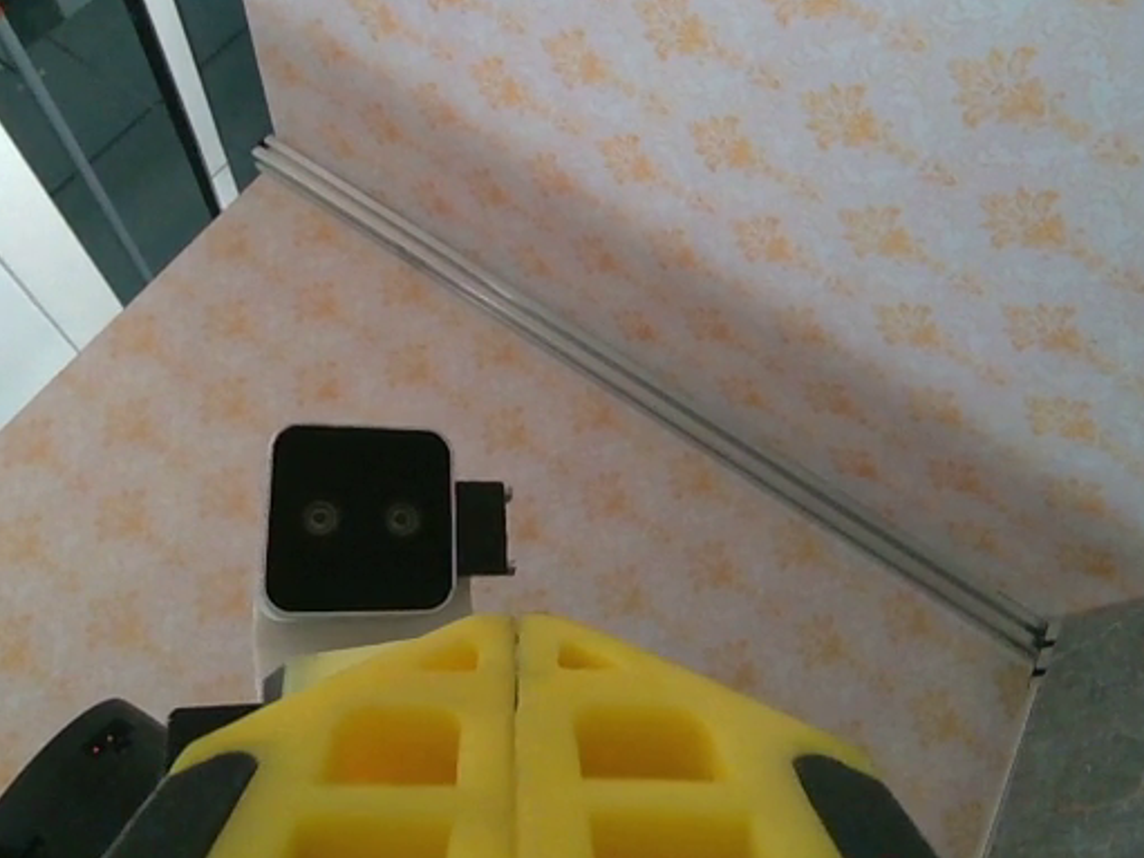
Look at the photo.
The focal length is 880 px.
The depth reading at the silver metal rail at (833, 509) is 87.1 centimeters.
